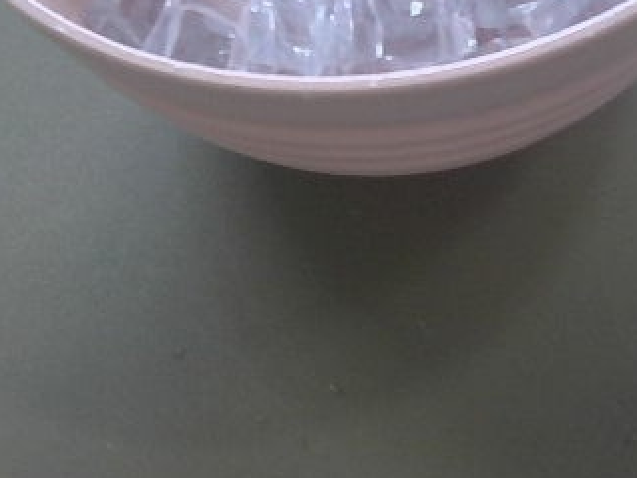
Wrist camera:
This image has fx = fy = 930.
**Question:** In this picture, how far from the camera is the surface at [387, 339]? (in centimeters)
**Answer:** The surface at [387, 339] appears at a camera distance of 23.2 centimetres.

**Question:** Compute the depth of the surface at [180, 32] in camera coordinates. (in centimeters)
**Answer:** The surface at [180, 32] lies at roughly 20.6 centimetres from the camera.

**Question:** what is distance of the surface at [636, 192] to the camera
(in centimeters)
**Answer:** The camera sees the surface at [636, 192] at a depth of 23.9 centimetres.

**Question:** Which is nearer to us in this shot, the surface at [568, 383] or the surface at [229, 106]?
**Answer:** Between the surface at [568, 383] and the surface at [229, 106], the one closer to the camera is the surface at [229, 106].

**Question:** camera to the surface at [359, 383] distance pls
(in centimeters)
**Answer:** The distance between the lens and the surface at [359, 383] is 22.9 centimetres.

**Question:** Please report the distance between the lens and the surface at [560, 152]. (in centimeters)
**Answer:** From where the picture was taken, the surface at [560, 152] is about 24.5 centimetres away.

